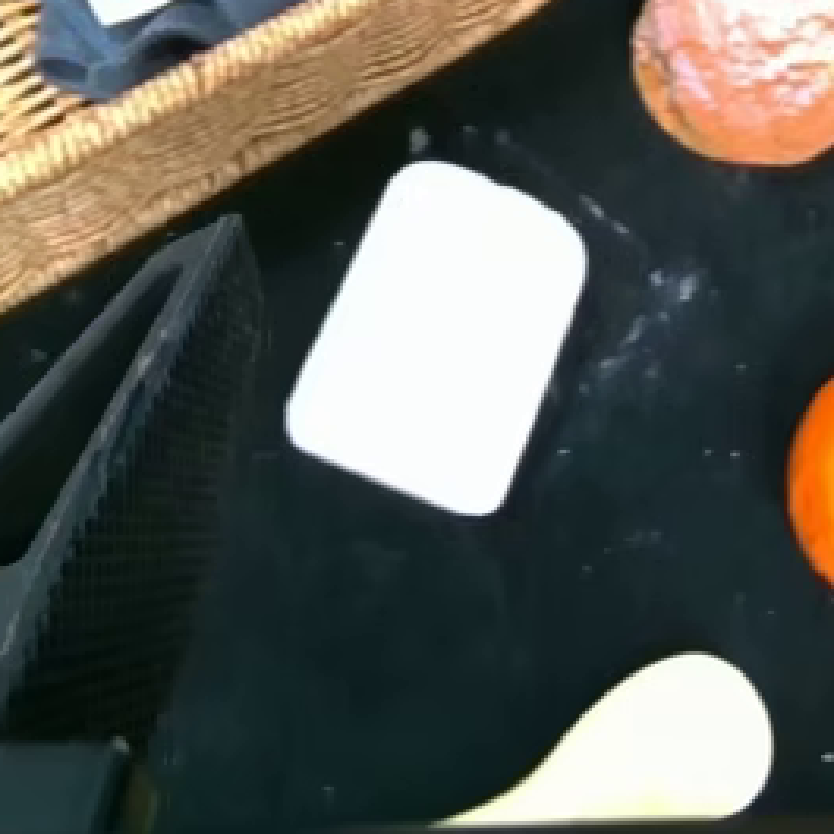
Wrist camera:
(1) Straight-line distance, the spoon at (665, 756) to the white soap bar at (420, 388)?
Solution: 11.3 cm
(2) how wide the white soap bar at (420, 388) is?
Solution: 5.9 cm
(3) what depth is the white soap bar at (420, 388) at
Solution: 25.9 cm
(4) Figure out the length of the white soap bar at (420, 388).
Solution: 8.4 cm
